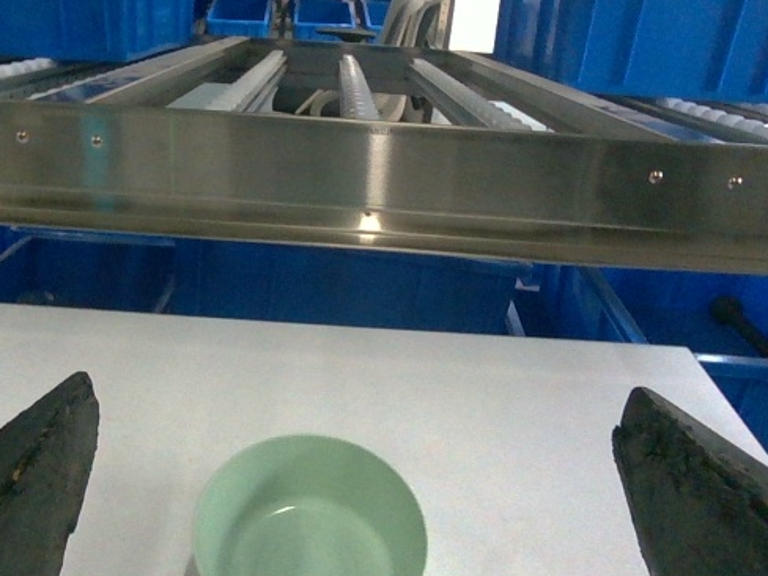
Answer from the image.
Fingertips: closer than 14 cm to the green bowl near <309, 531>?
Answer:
No.
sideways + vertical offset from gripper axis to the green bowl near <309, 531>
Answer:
0.8 cm to the left, then 25.6 cm down.
